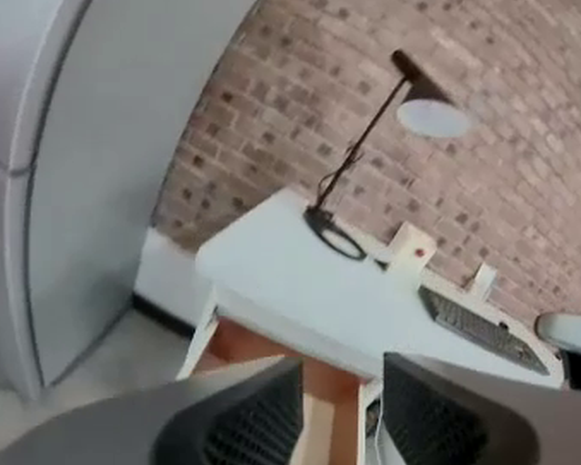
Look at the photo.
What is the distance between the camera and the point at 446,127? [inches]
17.2 inches or so.
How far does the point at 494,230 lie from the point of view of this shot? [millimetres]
It's about 789 millimetres away.
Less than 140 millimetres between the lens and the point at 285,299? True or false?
false
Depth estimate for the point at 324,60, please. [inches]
Approximately 28.0 inches.
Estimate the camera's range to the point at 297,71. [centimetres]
It's roughly 73.3 centimetres from the lens.
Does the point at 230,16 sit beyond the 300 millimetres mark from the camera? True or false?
true
